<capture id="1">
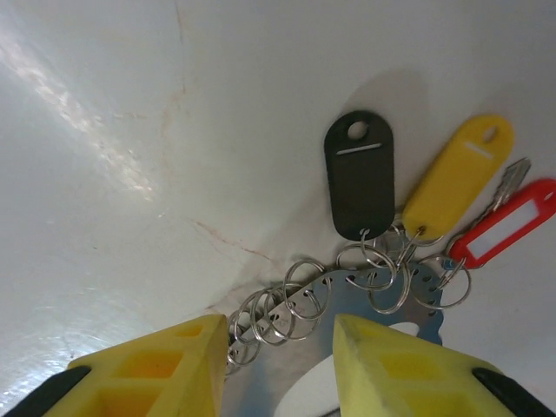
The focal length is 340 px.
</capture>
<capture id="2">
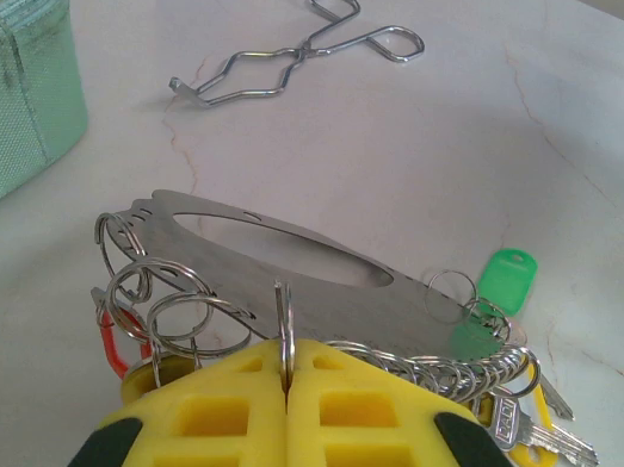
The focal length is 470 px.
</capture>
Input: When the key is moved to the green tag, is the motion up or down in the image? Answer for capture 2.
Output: up
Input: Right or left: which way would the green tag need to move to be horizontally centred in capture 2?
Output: left
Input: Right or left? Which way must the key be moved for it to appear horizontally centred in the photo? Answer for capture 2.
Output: left
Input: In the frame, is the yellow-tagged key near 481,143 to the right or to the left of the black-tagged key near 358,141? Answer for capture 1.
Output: right
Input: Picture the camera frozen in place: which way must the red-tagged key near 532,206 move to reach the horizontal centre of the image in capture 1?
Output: left
